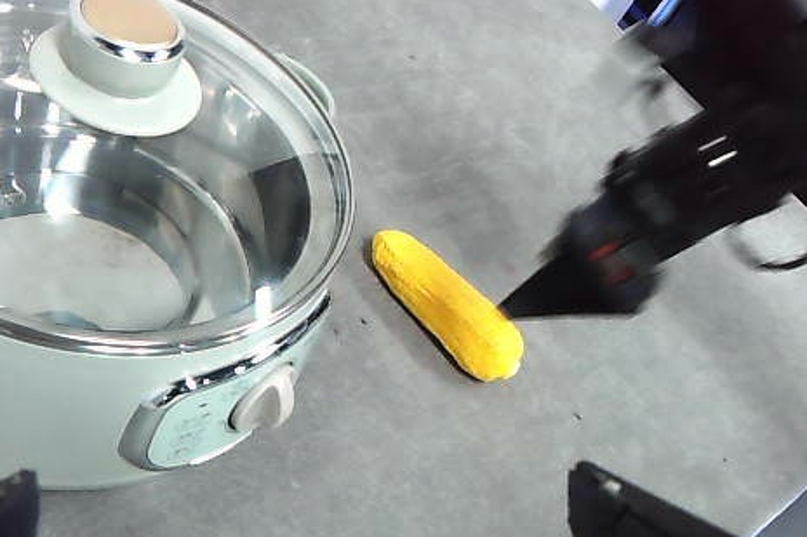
<question>fingers to the pot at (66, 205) how far
Answer in mm. Roughly is fine.</question>
<answer>about 382 mm</answer>
<question>if the hand moves 500 mm straight ahead, does it still fall short of the corn
(yes/no)</question>
<answer>no</answer>
<question>For alignment with the corn, what lateral step should the arm take (mm)? Roughly is fine.</question>
<answer>right 117 mm</answer>
